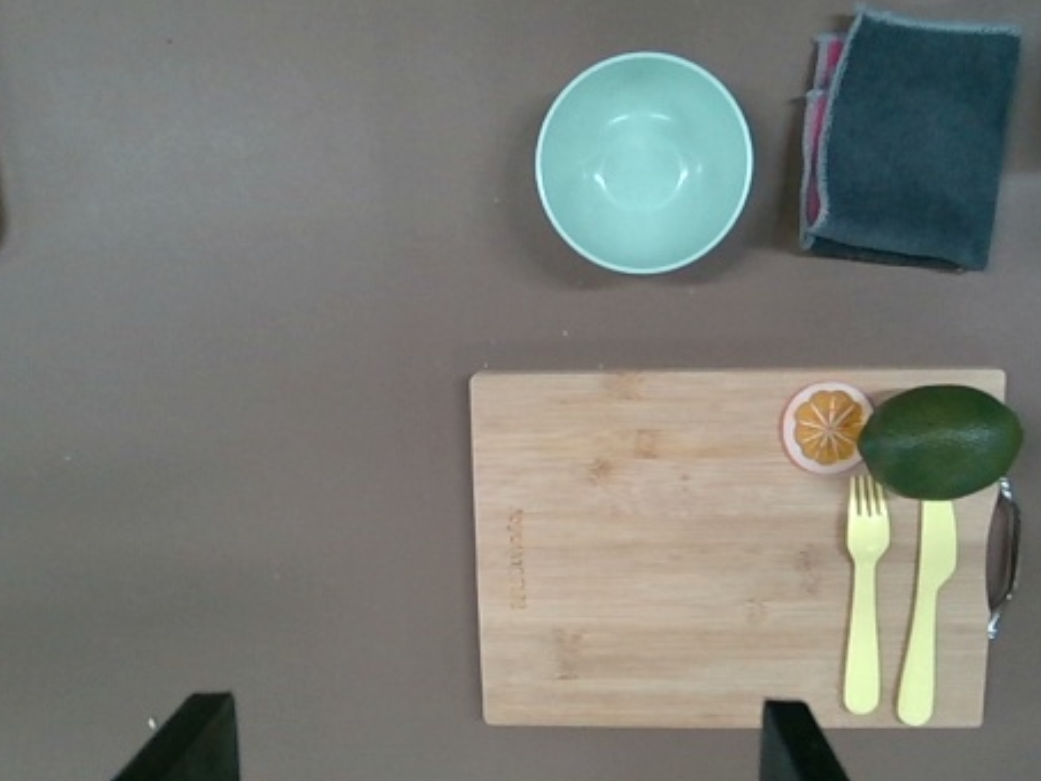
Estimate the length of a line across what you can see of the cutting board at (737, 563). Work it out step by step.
Actual size ≈ 23.8 cm
Edges: (737, 370), (737, 727)
Apparent size = 727 - 370 = 357 px
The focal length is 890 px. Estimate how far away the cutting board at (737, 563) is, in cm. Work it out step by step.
Distance = focal length * actual size / apparent size = 890 * 23.8 / 357 = 59.3 cm
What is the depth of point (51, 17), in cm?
55.4
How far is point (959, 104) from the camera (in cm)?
51.5
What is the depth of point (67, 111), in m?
0.563
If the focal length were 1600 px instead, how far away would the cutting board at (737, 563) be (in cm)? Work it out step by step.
Distance = focal length * actual size / apparent size = 1600 * 23.8 / 357 = 106.7 cm
